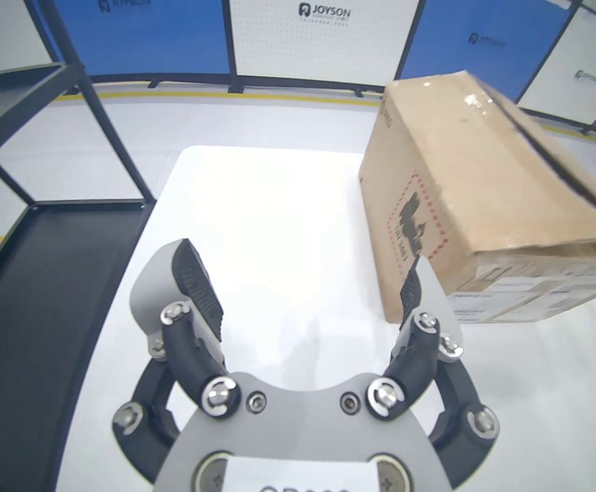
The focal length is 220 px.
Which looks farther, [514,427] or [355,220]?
[355,220]

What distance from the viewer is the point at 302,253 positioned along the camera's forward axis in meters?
0.336

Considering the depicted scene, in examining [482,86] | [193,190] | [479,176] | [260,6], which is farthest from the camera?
[260,6]

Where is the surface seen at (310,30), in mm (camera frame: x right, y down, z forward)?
(50, -1710, 1679)

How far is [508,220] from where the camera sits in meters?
0.158

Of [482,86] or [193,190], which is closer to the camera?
[482,86]

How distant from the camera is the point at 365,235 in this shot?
36.7 cm

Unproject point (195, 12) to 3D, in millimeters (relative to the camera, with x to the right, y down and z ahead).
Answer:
(-806, -1724, 1511)

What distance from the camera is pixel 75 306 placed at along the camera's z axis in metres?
0.449

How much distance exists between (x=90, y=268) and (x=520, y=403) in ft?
2.697

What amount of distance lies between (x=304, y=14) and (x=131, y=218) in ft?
6.607

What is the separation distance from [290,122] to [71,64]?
62.81 inches

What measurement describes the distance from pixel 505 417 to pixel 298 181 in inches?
17.57

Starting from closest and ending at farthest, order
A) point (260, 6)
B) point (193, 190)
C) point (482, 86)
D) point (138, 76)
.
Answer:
point (482, 86)
point (193, 190)
point (260, 6)
point (138, 76)

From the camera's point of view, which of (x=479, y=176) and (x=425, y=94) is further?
(x=425, y=94)

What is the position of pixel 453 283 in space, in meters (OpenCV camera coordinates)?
(0.127, 0.033, 0.186)

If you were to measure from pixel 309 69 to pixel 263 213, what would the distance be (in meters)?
2.150

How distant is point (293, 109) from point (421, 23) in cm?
125.0

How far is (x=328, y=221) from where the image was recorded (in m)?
0.377

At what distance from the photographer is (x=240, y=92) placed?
1975 millimetres

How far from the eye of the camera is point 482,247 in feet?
0.489

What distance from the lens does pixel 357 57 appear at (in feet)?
6.103

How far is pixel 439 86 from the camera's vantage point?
27.9 centimetres
